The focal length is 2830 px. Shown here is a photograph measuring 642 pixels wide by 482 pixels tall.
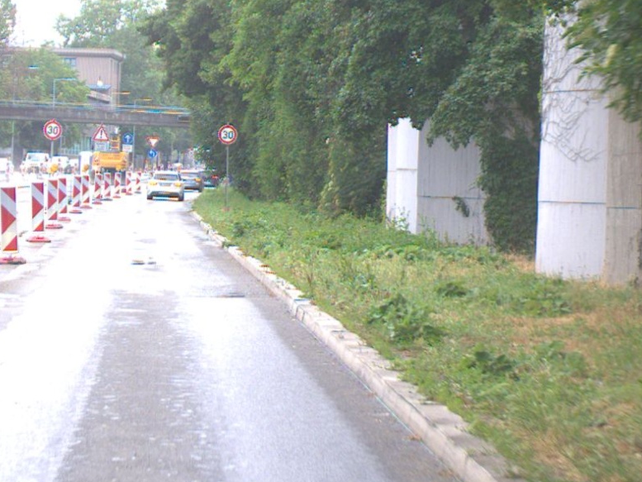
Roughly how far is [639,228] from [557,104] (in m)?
12.1

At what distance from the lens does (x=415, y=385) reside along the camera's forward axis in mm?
18447

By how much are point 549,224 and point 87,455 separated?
3169cm

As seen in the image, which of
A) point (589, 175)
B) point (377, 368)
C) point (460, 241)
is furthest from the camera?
point (460, 241)

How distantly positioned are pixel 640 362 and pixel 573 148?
1938 centimetres

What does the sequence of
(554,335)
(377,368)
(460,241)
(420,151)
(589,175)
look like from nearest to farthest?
(377,368)
(554,335)
(589,175)
(460,241)
(420,151)

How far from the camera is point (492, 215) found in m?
51.0

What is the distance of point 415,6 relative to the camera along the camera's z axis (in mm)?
46503

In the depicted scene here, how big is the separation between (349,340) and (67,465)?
10.1 metres

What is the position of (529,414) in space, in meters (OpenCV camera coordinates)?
(1.15, 0.96, 15.72)

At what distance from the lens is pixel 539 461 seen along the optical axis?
13.5 m

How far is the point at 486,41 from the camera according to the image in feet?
152

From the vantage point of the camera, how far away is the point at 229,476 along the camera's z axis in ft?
46.1

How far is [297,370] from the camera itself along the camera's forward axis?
21498mm

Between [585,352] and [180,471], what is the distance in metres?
7.13

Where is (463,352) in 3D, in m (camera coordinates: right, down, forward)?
(1.08, 0.84, 21.57)

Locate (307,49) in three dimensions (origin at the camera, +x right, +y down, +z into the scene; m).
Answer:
(-0.34, -4.97, 73.84)

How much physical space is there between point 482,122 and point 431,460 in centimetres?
3031

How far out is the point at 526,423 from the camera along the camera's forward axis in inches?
589

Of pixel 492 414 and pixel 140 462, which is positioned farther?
pixel 492 414

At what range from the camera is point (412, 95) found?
4681cm

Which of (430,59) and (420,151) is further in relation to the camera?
(420,151)

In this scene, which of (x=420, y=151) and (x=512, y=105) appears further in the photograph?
(x=420, y=151)
